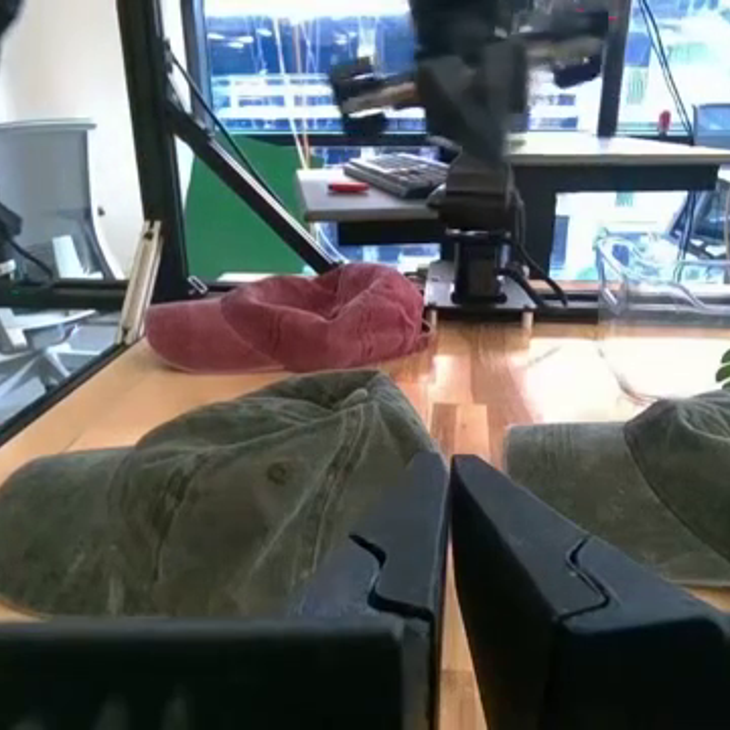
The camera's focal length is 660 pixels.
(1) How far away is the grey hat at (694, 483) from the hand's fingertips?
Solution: The grey hat at (694, 483) is 30.1 cm away.
